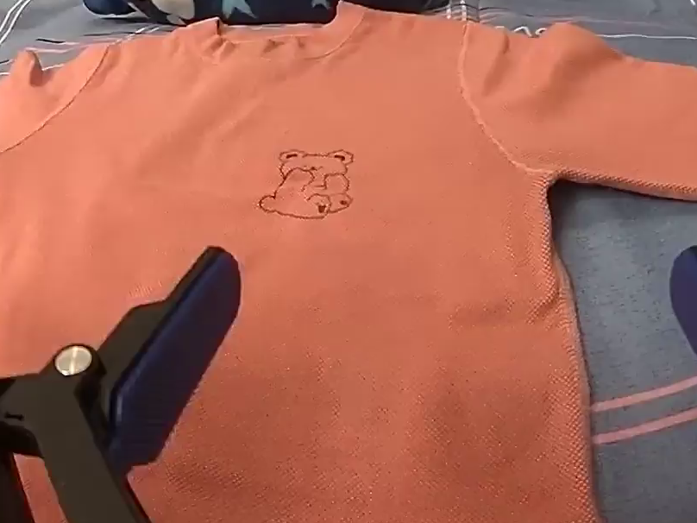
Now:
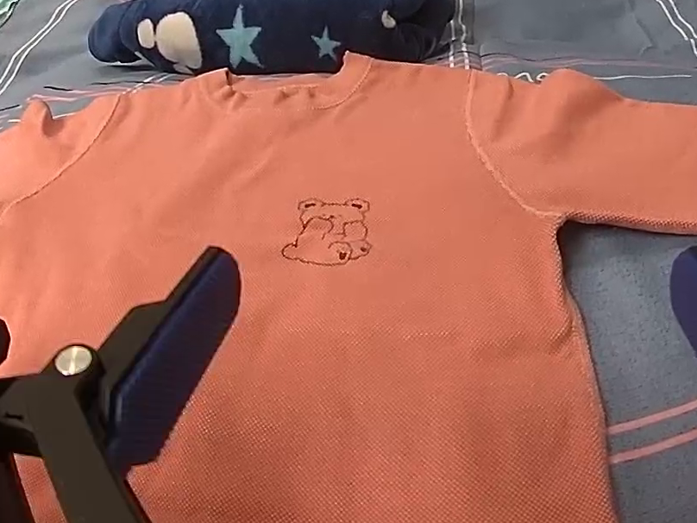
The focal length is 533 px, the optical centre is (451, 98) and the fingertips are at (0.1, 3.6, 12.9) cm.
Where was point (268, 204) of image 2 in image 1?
[249, 155]
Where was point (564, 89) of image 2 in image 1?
[562, 44]
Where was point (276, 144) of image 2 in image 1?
[262, 94]
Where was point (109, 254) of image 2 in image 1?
[87, 204]
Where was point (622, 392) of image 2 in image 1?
[609, 367]
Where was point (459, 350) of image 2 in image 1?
[438, 314]
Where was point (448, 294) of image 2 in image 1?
[430, 253]
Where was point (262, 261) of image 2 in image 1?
[240, 213]
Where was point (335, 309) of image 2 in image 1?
[311, 265]
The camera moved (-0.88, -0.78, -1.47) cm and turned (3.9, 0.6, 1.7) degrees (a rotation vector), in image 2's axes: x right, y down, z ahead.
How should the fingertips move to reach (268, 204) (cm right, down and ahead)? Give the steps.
Same point in image 1: (249, 155)
Lens distortion: small
Corrected for the turn = (249, 155) rotated by (-3.9, -0.6, -1.7) degrees = (243, 198)
Parallax in x = 243 - 268 = -25 px
Pixels from centre = 243 - 451 = -208 px
Depth = (focal length * move right - pixels from centre * move ahead) / parallax = (533 * (-0.88) - (-208) * (-1.47)) / (-25) = (-469.04 - 305.76) / (-25) = -774.8 / (-25) = 31.0 cm
Right of the camera ≈ -11.3 cm
Down from the camera ≈ 6.5 cm
From the fingertips = (right, down, depth) - fingertips = (-11.3, 6.5, 31.0) - (0.1, 3.6, 12.9) = (-11.4, 2.9, 18.1) cm
Between the fingers? no
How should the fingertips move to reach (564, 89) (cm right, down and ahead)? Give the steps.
Same point in image 1: (562, 44)
Lens distortion: small
Corrected for the turn = (562, 44) rotated by (-3.9, -0.6, -1.7) degrees = (555, 77)
Parallax in y = 77 - 89 = -12 px
Pixels from centre = 77 - 98 = -21 px
Depth = (focal length * move down - pixels from centre * move ahead) / parallax = (533 * (-0.78) - (-21) * (-1.47)) / (-12) = (-415.74 - 30.87) / (-12) = -446.61 / (-12) = 37.2 cm
Right of the camera = (x - centre x) * depth / focal length = (564 - 451) * 37.2 / 533 = 7.9 cm
Down from the camera = (y - centre y) * depth / focal length = (89 - 98) * 37.2 / 533 = -0.6 cm
From the fingertips = (right, down, depth) - fingertips = (7.9, -0.6, 37.2) - (0.1, 3.6, 12.9) = (7.8, -4.2, 24.3) cm
Between the fingers? no
